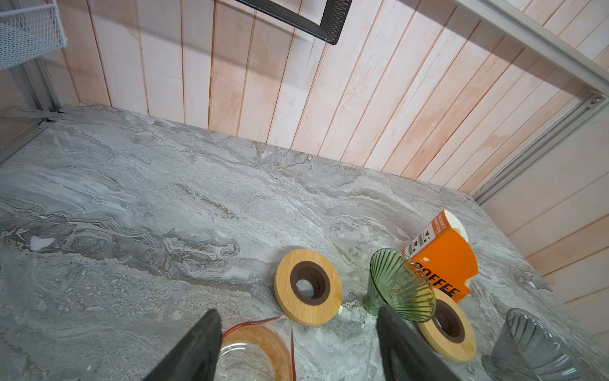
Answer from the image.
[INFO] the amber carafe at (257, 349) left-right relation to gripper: left
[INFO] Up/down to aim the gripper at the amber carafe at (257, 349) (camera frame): down
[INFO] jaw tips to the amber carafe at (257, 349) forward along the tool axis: 0.088 meters
